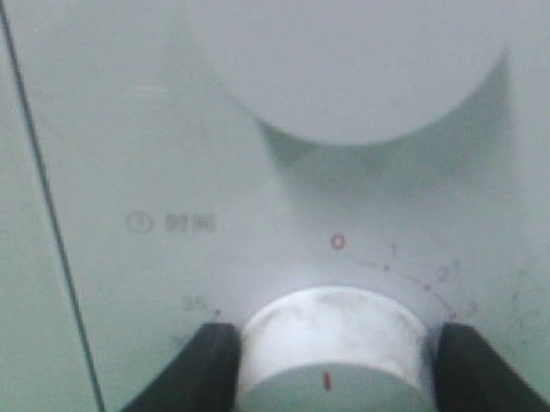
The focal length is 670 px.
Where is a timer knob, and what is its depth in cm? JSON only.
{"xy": [329, 404], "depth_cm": 10.7}
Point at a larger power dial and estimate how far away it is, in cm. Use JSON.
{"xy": [355, 11], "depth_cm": 7.3}
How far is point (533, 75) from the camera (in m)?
0.094
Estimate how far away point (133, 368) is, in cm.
12.5
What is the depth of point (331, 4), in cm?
7.3
